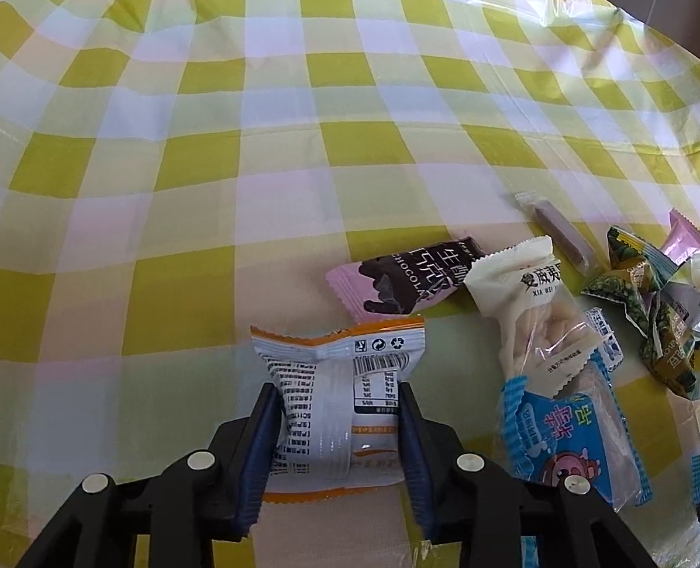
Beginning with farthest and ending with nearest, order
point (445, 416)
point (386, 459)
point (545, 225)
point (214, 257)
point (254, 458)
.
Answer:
point (545, 225) > point (214, 257) > point (445, 416) > point (386, 459) > point (254, 458)

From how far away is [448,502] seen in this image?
0.067 meters

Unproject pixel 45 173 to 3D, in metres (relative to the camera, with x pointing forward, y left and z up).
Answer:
(0.172, 0.205, 0.080)

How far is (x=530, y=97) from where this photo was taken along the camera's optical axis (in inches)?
12.06

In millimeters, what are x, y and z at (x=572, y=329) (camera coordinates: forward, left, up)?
(140, -101, -19)

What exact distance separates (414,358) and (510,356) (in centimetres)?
4.2

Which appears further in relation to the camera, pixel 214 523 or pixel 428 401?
pixel 428 401

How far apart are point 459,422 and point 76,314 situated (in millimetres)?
193

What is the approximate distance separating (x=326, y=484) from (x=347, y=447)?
0.61 inches

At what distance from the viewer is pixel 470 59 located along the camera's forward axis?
0.316 metres

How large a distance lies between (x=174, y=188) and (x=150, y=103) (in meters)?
0.106

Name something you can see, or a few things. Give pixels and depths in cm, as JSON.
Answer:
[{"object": "checked tablecloth", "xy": [161, 151], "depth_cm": 21.9}, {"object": "blue cartoon bag", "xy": [570, 437], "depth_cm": 9.2}]

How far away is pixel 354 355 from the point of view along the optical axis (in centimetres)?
11.9

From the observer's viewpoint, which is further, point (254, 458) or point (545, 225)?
point (545, 225)

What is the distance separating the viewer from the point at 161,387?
134mm

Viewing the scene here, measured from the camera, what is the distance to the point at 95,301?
15.4 centimetres

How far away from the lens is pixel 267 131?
0.236 meters

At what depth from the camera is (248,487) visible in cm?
7.0
